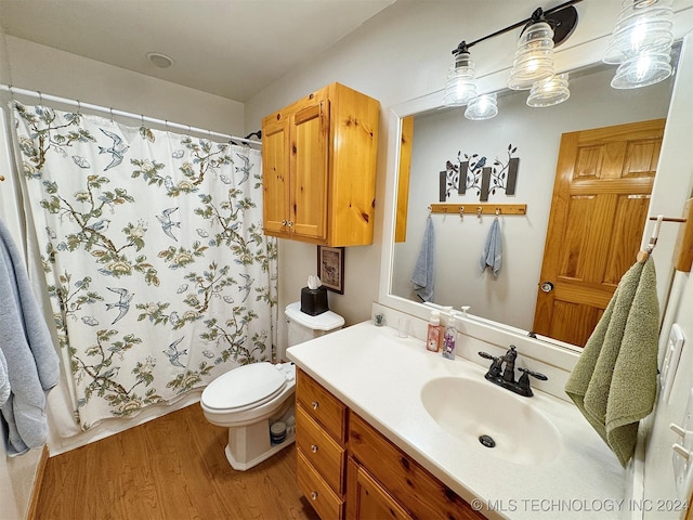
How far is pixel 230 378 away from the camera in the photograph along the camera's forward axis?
1.58m

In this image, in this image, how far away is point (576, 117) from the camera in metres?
0.90

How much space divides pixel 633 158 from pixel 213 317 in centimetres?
230

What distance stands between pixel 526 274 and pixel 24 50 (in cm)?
298

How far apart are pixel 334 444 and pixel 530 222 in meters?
1.10

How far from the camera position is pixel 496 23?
3.25ft

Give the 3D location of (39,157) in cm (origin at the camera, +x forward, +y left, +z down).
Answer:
(134, 151, -50)

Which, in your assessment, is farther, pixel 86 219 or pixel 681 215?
pixel 86 219

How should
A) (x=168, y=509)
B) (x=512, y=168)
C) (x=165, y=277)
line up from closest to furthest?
1. (x=512, y=168)
2. (x=168, y=509)
3. (x=165, y=277)

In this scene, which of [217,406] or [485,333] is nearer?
[485,333]

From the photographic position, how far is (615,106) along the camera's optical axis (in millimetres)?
824

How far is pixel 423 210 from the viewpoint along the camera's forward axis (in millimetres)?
1334

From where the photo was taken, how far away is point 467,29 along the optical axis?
106cm

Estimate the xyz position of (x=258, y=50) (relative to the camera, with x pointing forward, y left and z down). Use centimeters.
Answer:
(167, 54, -128)

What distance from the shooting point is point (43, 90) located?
170 centimetres

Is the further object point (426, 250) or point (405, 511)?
point (426, 250)

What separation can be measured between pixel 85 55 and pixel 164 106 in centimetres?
47

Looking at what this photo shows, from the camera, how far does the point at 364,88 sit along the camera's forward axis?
1441mm

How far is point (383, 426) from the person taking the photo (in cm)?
78

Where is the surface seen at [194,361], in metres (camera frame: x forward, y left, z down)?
(1.97, 1.10, 0.73)

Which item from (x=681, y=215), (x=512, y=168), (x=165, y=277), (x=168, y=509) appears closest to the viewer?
(x=681, y=215)

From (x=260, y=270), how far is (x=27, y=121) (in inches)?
55.9

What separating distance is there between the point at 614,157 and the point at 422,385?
3.09 feet
